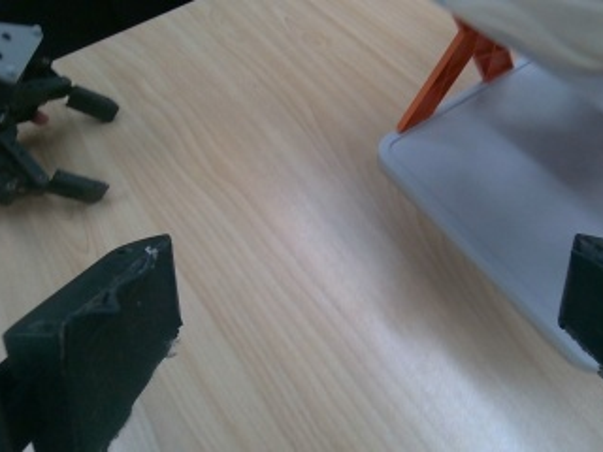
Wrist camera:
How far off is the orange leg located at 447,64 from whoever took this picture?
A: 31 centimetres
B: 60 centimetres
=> A: 31 centimetres
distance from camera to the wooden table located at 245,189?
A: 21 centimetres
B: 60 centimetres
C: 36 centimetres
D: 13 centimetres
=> C: 36 centimetres
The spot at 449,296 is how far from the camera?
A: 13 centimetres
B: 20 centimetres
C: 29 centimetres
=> C: 29 centimetres
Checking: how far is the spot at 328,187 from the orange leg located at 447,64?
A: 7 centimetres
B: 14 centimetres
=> B: 14 centimetres
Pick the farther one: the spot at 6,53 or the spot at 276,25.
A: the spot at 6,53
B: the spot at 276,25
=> B: the spot at 276,25
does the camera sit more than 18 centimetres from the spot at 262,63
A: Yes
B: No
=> A: Yes
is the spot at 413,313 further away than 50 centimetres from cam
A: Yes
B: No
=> B: No
